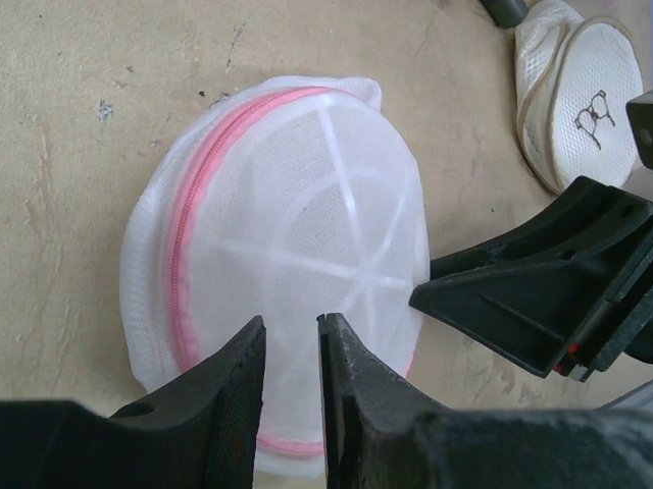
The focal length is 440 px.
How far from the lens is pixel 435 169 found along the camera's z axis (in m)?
0.31

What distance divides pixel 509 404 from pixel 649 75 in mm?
520

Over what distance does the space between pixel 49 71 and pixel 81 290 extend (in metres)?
0.09

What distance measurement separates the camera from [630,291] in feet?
0.69

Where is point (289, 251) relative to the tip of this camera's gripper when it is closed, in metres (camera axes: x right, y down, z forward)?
(-0.006, -0.024, 0.028)

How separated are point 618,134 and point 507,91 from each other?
0.433ft

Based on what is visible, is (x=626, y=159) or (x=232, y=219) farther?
(x=626, y=159)

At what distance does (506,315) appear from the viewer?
225 mm

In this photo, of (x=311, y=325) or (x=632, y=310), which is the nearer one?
(x=311, y=325)

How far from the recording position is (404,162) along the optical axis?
218 mm

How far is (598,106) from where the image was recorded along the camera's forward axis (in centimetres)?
40.1

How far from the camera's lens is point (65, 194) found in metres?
0.17

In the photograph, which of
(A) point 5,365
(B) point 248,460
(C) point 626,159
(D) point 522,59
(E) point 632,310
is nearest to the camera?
(B) point 248,460

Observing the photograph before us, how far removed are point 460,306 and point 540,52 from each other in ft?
0.79

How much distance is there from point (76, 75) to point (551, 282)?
0.23 metres

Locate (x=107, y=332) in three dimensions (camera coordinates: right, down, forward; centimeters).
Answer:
(-8.8, 3.5, 17.4)

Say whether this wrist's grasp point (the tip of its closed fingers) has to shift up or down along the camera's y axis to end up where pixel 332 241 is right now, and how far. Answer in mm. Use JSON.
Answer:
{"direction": "up", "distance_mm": 27}

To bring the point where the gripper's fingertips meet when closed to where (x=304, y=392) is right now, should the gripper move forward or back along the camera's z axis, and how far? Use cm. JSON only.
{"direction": "forward", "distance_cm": 3.7}

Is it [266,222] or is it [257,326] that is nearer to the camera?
[257,326]

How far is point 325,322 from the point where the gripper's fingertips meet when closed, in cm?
1.2

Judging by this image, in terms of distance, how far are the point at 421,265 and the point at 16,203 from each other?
18.2 cm

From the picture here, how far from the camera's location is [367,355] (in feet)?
0.35

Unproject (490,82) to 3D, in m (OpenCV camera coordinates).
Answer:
(0.132, -0.131, 0.354)

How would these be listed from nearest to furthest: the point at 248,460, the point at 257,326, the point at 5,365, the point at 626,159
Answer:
the point at 248,460, the point at 257,326, the point at 5,365, the point at 626,159

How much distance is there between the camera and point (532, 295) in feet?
0.72

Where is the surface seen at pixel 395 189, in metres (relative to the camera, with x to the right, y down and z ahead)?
(0.033, -0.026, 0.211)

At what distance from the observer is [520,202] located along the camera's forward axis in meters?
0.38
